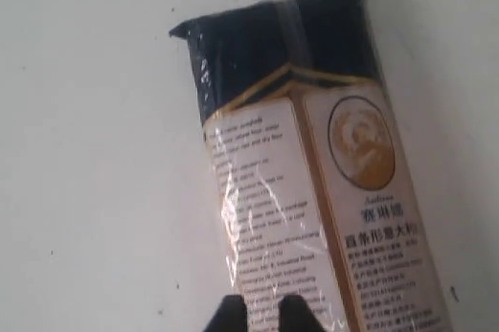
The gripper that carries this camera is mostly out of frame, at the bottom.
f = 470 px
In the photo, does the long noodle packet appear to the left of the hand? -> No
